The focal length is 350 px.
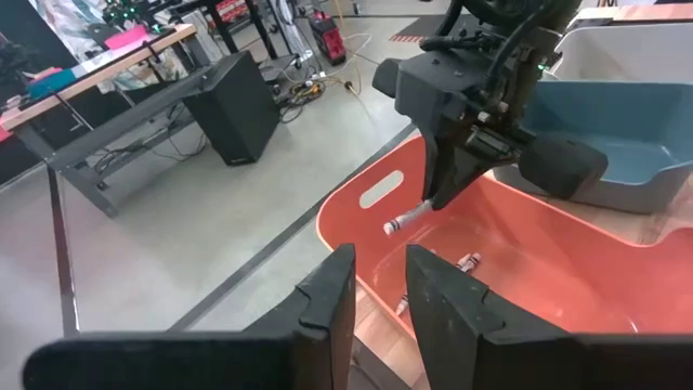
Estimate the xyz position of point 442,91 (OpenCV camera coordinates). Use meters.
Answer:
(0.056, -0.064, 0.210)

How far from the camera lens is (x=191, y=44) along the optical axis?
8.813 feet

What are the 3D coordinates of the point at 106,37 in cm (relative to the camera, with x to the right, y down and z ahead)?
(-177.0, -117.1, 252.6)

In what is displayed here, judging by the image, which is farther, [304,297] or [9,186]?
[9,186]

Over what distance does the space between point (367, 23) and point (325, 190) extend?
2.607 meters

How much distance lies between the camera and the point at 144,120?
7.973 ft

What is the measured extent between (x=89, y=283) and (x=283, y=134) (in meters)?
1.537

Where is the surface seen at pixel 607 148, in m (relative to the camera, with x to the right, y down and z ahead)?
(0.326, -0.062, 0.438)

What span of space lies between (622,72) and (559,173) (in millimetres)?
446

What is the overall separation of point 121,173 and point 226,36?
1.494 meters

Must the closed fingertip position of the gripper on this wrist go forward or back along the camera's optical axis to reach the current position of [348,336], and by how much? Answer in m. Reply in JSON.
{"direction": "back", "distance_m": 0.037}

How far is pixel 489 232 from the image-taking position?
1.306 ft

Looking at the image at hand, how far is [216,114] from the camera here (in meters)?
2.166

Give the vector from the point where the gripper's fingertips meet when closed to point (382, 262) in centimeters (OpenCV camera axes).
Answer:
(2.9, 5.7, 30.6)

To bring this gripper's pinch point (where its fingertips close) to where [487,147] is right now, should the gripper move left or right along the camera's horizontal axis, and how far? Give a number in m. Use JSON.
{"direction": "right", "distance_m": 0.090}

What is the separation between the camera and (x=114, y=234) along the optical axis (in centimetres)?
236.1

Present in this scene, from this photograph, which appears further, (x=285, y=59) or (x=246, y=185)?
(x=285, y=59)

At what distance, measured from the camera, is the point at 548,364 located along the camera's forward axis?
0.041 m

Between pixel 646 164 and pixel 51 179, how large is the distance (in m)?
4.553

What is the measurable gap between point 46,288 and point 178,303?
112.7cm

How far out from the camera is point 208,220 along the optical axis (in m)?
2.128

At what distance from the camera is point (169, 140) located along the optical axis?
10.574ft

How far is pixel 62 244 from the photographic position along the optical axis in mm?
2478

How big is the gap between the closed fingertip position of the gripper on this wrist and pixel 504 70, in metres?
0.184

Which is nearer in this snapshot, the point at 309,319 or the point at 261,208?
the point at 309,319

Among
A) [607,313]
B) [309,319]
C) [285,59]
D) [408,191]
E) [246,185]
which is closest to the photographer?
[309,319]

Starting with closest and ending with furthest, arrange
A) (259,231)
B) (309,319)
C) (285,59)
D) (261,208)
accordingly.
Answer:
(309,319) → (259,231) → (261,208) → (285,59)
